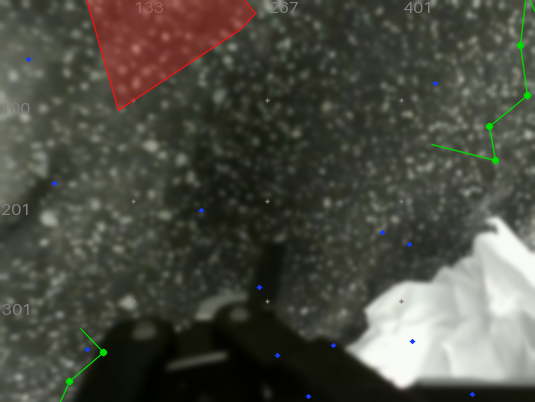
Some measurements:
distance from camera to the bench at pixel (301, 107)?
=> Estimated at 161 mm.
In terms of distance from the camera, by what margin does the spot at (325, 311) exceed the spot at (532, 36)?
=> I'd say 30 mm.
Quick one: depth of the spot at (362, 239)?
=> That's 190 mm.
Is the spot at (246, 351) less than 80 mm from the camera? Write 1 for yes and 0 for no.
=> 0
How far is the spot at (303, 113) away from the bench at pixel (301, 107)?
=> I get 2 mm.
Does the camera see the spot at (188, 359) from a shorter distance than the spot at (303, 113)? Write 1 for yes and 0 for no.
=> 1
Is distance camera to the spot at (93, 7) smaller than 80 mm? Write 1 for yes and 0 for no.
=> 0
